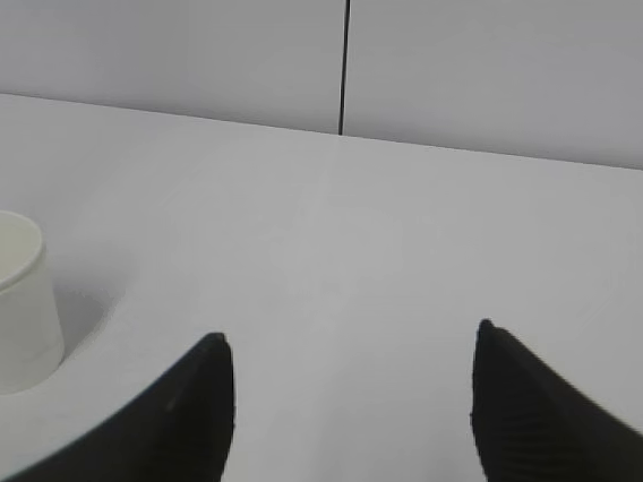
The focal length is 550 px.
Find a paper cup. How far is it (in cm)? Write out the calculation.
Pixel: (28, 333)
Endpoints: (28, 218), (28, 387)
Span in pixels = 387 - 218 = 169 px
Physical span ~ 9.9 cm
Distance = focal length * physical span / span in pixels = 550 * 9.9 / 169 = 32.2 cm
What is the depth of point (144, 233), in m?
0.447
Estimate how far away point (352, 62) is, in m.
0.570
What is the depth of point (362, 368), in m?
0.357
